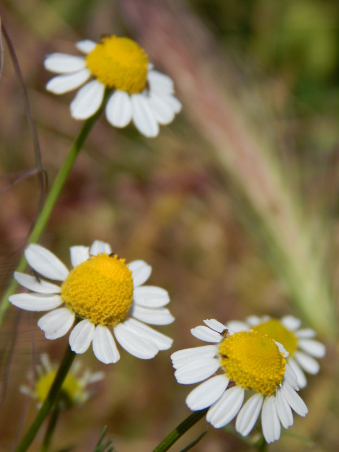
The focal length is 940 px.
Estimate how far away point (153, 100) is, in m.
0.147
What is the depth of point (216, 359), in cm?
11.5
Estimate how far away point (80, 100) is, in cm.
13.8
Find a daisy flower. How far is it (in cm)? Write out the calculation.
Location: (95, 301)
Endpoints: (15, 272), (171, 339)
Apparent span = √((171 − 15)² + (339 − 272)²) = 170 px
Actual span ≈ 2.2 cm
Depth = focal length × actual span ÷ apparent span = 940 × 2.2 ÷ 170 = 12.2 cm
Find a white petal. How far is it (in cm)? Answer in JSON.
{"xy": [35, 301], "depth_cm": 11.9}
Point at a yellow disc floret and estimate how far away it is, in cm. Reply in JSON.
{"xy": [99, 290], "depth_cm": 11.9}
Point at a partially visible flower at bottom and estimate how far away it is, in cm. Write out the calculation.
Location: (239, 379)
Endpoints: (178, 350), (303, 416)
Apparent span = √((303 − 178)² + (416 − 350)²) = 141 px
Actual span ≈ 1.7 cm
Depth = focal length × actual span ÷ apparent span = 940 × 1.7 ÷ 141 = 11.3 cm
